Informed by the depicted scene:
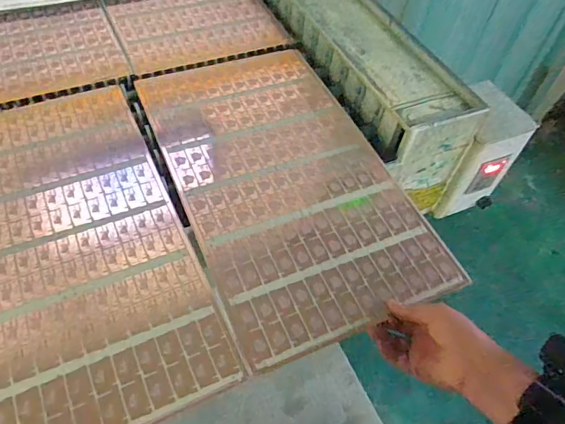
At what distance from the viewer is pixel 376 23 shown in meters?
0.847

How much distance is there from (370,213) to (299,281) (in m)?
0.151

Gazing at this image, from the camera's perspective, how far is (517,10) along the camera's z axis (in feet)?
4.896

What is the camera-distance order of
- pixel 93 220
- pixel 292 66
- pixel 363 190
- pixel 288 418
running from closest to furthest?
pixel 93 220 → pixel 363 190 → pixel 292 66 → pixel 288 418

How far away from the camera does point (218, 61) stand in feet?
2.740

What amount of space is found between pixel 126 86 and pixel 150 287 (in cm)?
37.6

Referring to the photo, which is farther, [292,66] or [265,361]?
[292,66]

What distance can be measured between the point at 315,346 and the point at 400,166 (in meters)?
0.326

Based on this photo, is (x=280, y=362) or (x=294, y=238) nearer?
(x=280, y=362)

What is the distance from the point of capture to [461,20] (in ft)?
4.561

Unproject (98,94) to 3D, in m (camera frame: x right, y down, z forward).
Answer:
(-0.297, -0.190, 0.725)

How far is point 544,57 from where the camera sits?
6.127 feet

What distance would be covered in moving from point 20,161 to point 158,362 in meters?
0.357

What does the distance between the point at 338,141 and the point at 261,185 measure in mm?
151

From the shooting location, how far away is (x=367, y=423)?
36.57 inches

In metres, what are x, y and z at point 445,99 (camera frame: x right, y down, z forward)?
(0.255, -0.177, 0.720)

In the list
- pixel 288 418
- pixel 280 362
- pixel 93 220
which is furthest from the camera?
pixel 288 418

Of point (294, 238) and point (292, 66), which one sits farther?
point (292, 66)

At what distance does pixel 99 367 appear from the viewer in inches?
18.76

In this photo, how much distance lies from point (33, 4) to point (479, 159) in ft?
2.811

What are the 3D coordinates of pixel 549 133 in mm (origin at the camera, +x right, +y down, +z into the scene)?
(1382, -405, 2404)

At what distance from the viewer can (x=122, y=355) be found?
1.598 feet

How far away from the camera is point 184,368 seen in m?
0.486
